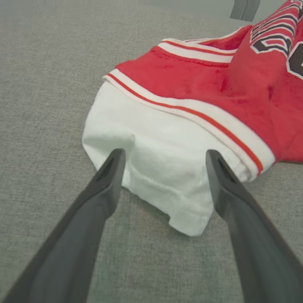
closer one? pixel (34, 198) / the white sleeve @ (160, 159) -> The white sleeve @ (160, 159) is in front.
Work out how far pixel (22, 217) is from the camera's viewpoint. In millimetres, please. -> Roughly 128 mm.
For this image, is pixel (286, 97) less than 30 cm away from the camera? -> yes
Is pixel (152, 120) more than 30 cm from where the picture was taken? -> no
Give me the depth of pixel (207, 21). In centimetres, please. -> Around 31.2 cm.
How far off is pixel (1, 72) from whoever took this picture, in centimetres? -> Approximately 19.7 cm.
